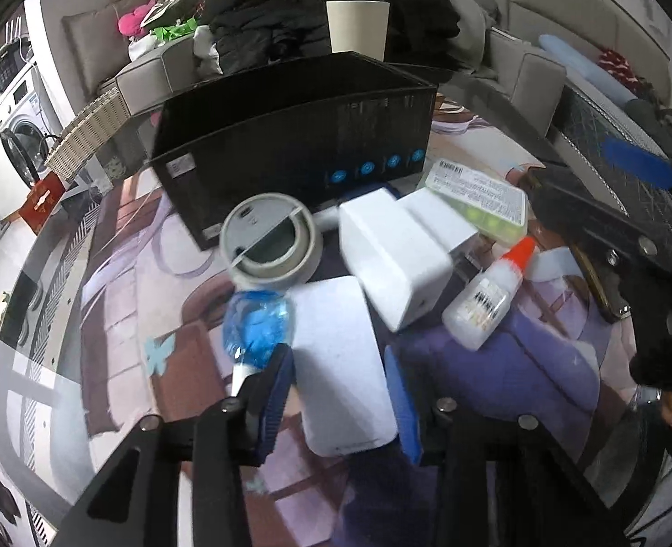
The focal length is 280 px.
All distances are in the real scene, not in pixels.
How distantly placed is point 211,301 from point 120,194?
0.640 feet

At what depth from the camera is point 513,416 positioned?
0.354 feet

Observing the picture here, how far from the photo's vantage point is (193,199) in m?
0.14

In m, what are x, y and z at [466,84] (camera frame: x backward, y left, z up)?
(-0.377, -0.230, 0.337)

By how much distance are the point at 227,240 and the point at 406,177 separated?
140 millimetres

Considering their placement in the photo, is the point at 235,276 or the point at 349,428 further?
the point at 235,276

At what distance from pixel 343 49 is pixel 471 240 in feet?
1.09

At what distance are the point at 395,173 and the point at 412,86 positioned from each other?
69mm

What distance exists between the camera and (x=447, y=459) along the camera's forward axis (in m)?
0.05

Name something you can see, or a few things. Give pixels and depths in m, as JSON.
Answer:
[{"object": "glue bottle", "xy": [488, 294], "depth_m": 0.125}, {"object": "white charger", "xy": [393, 267], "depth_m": 0.106}, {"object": "open black box", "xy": [295, 143], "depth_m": 0.143}, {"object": "round grey lid", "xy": [270, 243], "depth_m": 0.147}, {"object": "flat white box", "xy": [341, 367], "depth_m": 0.122}]

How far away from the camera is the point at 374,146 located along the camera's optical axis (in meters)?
0.17

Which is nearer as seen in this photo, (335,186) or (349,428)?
(349,428)

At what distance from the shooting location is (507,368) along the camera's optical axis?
0.402ft

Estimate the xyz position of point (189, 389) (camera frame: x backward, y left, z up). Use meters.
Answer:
(-0.123, 0.077, -0.060)

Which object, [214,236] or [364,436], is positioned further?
[214,236]

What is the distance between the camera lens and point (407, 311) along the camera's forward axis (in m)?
0.12

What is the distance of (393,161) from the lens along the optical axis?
18.6 cm

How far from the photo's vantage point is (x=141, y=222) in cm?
19.4
